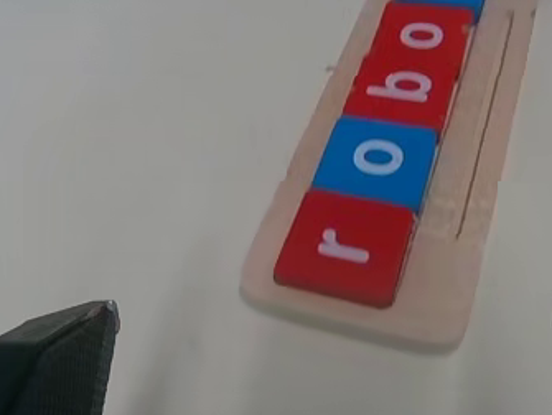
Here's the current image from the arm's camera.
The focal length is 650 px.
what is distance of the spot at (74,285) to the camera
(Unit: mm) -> It's roughly 175 millimeters from the lens.
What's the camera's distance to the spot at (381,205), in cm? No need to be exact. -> Roughly 17 centimeters.
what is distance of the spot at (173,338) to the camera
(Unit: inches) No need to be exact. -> It's 6 inches away.
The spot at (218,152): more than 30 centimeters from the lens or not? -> No.
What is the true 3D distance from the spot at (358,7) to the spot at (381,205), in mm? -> 106 millimeters or so.
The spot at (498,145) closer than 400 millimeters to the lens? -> Yes.
